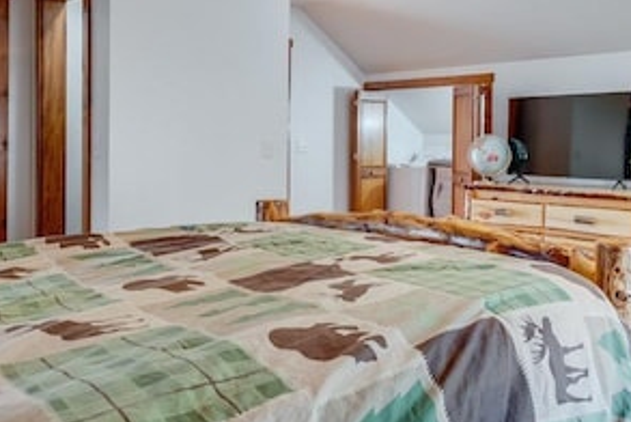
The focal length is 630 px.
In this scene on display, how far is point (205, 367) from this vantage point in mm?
953

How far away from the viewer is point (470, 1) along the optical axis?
490 centimetres

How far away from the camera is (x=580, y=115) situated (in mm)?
4778

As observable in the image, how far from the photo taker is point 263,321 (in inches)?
44.8

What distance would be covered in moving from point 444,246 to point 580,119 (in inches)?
142

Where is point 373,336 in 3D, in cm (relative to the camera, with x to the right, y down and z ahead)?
(10, 20, 104)

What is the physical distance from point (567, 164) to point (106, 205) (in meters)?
3.41

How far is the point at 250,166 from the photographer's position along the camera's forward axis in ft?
13.6

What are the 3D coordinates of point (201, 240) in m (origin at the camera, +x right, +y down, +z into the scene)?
(-0.31, 0.08, 1.97)

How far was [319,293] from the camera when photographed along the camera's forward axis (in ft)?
4.26

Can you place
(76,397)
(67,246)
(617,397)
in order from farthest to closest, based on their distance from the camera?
1. (67,246)
2. (617,397)
3. (76,397)

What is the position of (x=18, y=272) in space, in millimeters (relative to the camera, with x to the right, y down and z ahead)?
(-648, 127, 1623)

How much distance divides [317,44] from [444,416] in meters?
6.00

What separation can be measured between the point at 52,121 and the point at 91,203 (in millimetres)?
962

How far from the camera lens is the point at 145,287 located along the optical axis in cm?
144

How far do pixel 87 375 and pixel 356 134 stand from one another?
611cm

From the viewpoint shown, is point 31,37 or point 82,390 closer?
point 82,390

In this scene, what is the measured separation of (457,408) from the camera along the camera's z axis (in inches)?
39.7

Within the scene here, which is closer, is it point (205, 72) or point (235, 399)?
point (235, 399)

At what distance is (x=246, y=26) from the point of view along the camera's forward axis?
4.03 m

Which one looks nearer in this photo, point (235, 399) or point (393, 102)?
point (235, 399)

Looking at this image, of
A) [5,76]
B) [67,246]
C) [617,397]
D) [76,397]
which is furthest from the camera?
[5,76]

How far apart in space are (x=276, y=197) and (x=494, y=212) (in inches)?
71.9
